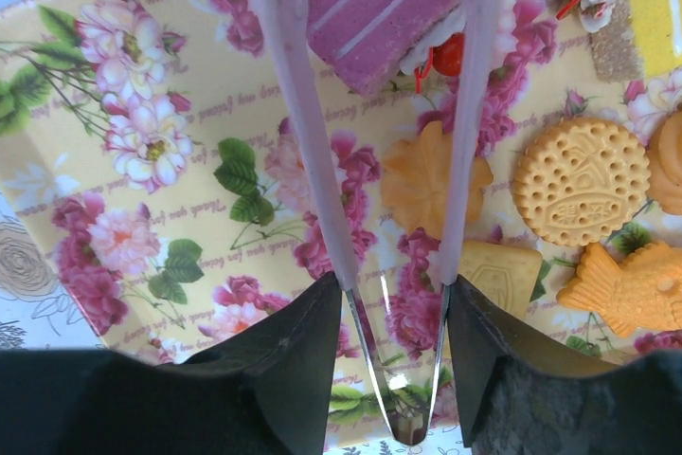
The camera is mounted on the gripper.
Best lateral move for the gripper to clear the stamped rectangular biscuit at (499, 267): left.
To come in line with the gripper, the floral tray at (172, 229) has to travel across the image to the right.
